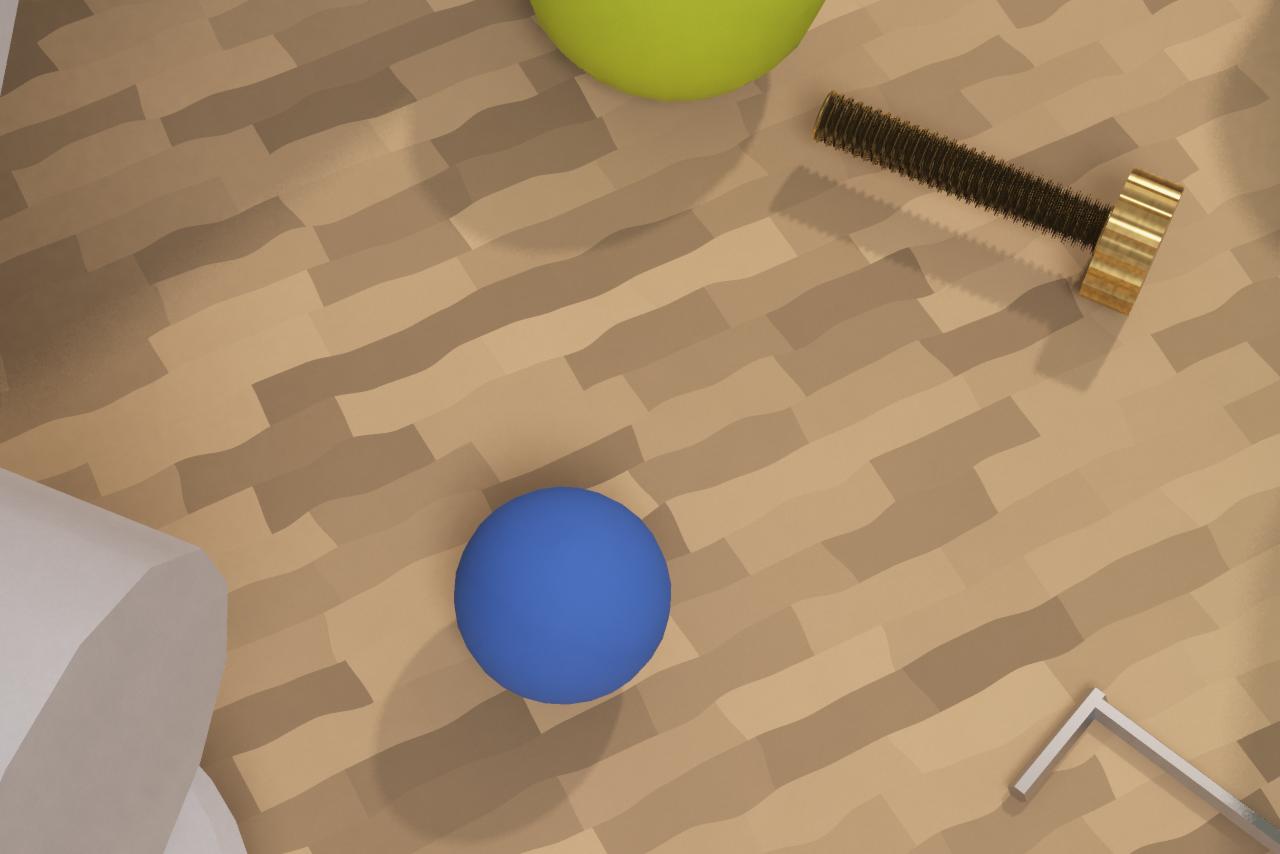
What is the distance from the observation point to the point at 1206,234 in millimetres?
513

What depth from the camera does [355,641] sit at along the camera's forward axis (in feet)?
1.489

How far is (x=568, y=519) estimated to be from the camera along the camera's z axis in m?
0.425

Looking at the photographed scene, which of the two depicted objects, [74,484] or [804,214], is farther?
[804,214]

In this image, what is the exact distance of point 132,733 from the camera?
0.302 m

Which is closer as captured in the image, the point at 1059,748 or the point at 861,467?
the point at 1059,748

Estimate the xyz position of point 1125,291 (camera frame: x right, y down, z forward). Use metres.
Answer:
(0.098, -0.027, 0.485)

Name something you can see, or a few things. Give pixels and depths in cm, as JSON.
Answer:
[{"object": "bolt", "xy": [1017, 195], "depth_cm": 49.4}]

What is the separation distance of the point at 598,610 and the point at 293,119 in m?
0.153

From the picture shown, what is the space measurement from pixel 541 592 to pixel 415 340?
0.290 ft

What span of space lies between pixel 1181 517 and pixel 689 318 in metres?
0.107

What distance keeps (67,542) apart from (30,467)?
0.190 metres

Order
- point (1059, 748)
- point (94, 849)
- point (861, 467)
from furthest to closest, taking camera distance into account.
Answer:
point (861, 467) > point (1059, 748) > point (94, 849)

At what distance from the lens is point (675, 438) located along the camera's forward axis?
480 millimetres

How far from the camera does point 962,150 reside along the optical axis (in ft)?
1.628

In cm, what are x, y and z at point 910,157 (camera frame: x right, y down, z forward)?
(5.6, -5.6, 49.9)

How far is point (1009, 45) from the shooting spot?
1.759 ft

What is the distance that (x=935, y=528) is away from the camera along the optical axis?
18.61 inches
